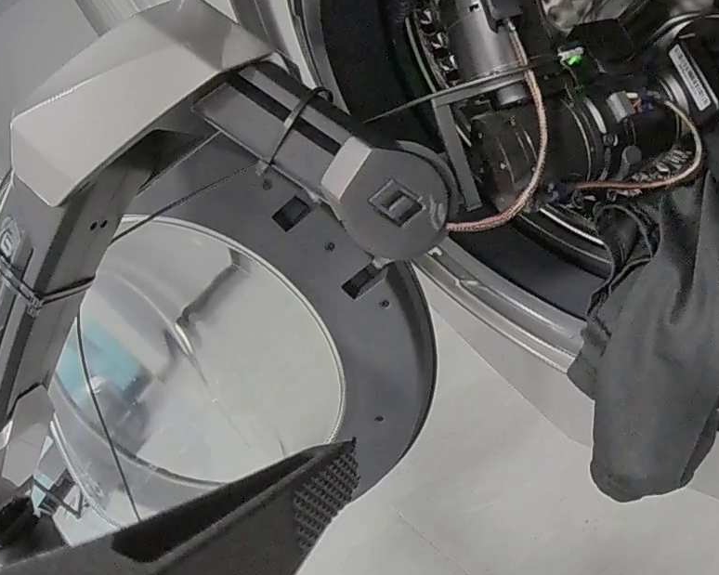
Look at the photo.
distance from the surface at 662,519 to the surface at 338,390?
~388 mm
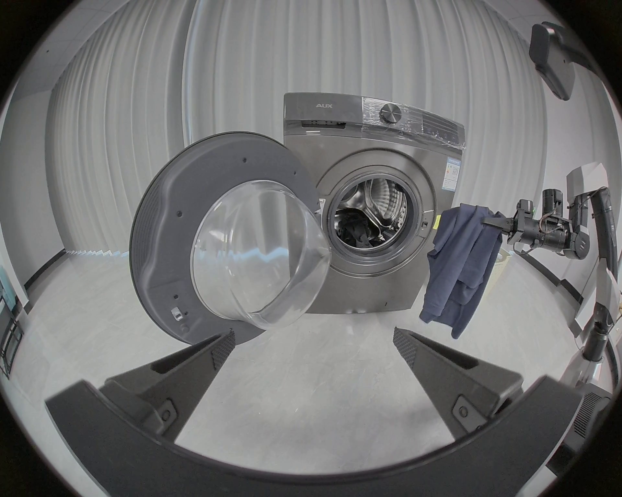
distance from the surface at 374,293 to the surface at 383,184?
~520 mm
